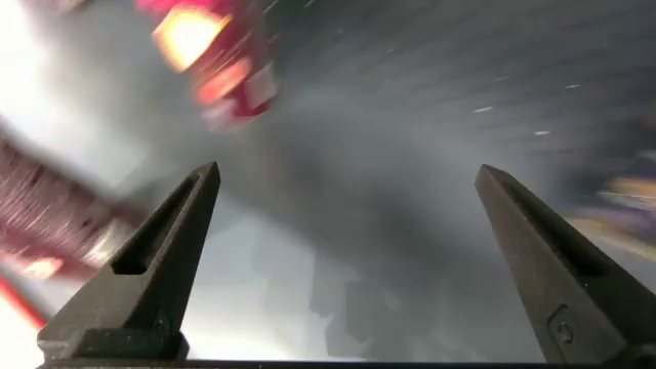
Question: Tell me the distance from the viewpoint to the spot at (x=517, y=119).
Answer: about 0.288 metres

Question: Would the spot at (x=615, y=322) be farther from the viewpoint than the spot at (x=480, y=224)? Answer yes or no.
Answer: no

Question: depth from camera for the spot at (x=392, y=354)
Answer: about 0.221 metres

